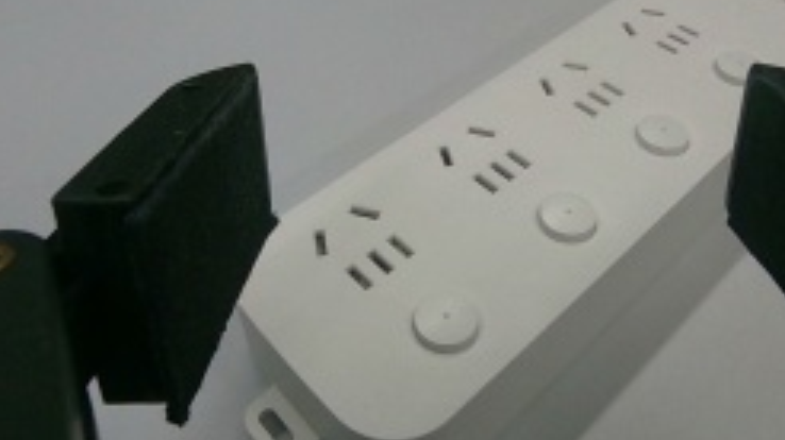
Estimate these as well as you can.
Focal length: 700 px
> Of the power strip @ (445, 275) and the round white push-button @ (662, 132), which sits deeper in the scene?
The round white push-button.
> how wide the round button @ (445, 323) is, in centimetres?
1.4 centimetres.
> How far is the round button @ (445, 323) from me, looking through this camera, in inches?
6.0 inches.
